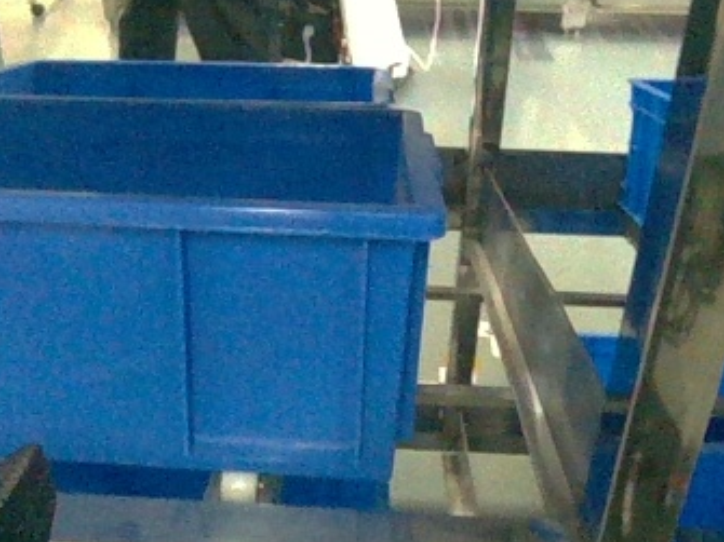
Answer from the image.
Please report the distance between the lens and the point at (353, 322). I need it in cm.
Approximately 47.3 cm.

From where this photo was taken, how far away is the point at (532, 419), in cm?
Approximately 64.7 cm.

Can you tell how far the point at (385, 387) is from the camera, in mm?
Approximately 492 mm.

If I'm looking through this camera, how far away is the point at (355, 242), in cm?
Approximately 45.4 cm.

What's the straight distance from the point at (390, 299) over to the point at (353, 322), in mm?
Approximately 24 mm.

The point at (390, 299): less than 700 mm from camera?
Yes.

